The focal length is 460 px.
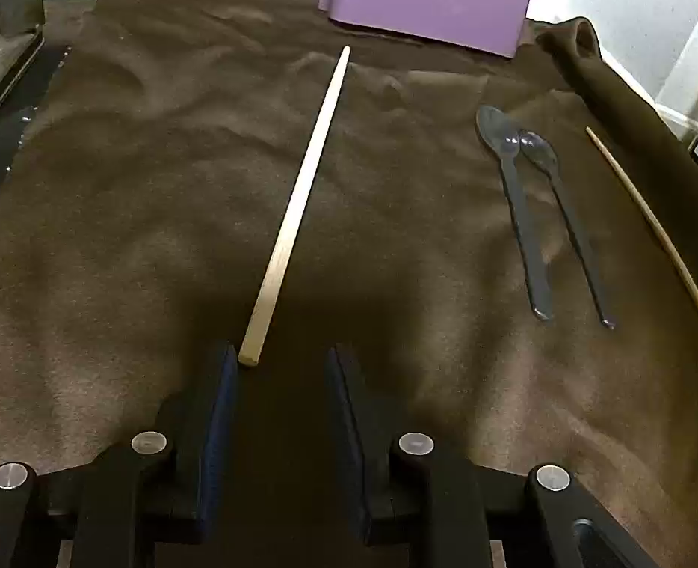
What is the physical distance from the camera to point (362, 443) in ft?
0.278

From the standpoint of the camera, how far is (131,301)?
15.2cm

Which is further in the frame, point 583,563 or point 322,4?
point 322,4

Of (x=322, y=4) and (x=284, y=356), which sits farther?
(x=322, y=4)

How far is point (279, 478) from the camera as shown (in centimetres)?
13.6

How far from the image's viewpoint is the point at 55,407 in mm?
121

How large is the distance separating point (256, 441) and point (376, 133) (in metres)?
0.182

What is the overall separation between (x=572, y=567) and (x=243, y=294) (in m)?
0.144

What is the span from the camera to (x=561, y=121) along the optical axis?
0.333m

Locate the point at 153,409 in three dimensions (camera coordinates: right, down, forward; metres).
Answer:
(-0.061, 0.042, 0.135)

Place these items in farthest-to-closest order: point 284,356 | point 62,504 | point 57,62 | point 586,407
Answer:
point 57,62
point 586,407
point 284,356
point 62,504

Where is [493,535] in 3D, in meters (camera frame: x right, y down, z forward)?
(0.028, 0.047, 0.074)

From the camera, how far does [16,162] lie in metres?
0.165

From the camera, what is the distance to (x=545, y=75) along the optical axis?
0.374m

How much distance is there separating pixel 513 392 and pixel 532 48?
0.387 meters

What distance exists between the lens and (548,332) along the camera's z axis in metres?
0.201

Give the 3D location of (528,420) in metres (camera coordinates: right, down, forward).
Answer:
(0.074, 0.056, 0.171)

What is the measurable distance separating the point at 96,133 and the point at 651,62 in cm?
46.1

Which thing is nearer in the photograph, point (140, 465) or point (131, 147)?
point (140, 465)

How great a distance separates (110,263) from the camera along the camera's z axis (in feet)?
0.518

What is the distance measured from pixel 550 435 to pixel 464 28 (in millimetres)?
327

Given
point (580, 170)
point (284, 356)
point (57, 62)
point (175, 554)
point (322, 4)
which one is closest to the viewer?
point (175, 554)

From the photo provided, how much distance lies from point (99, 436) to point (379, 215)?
0.153 metres
